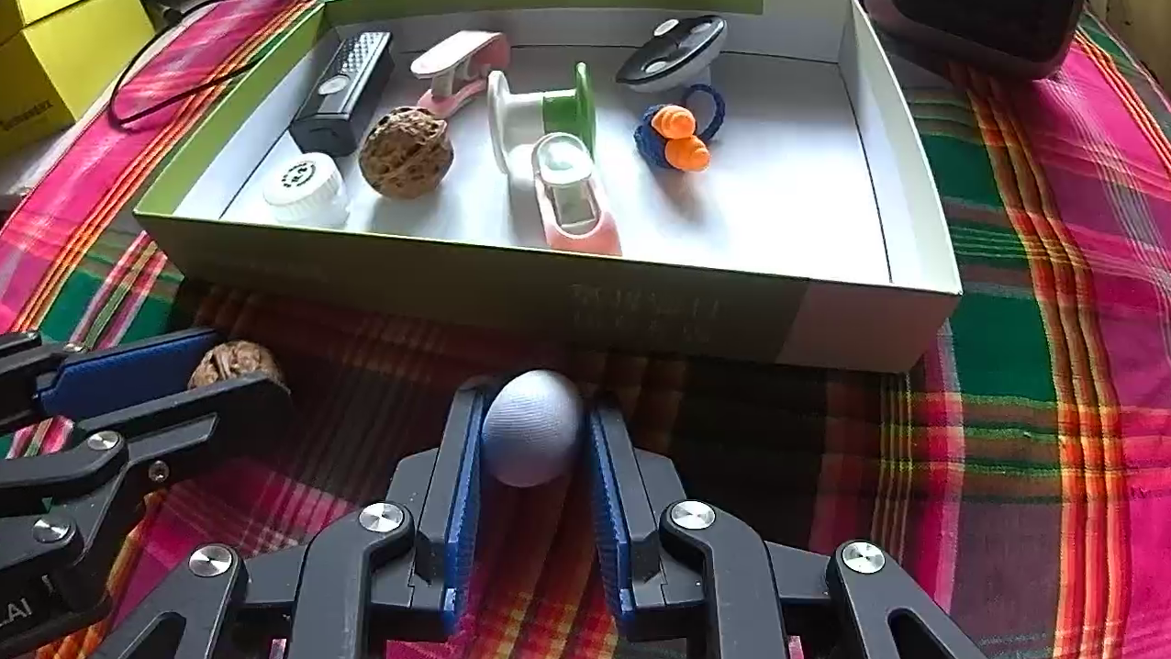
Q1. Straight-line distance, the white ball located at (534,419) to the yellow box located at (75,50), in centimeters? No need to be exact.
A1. Around 47 centimeters.

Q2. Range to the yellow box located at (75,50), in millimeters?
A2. Around 324 millimeters.

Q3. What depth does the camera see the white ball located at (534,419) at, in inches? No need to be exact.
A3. Around 4 inches.

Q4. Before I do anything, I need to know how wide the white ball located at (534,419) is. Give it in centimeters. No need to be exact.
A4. Around 2 centimeters.

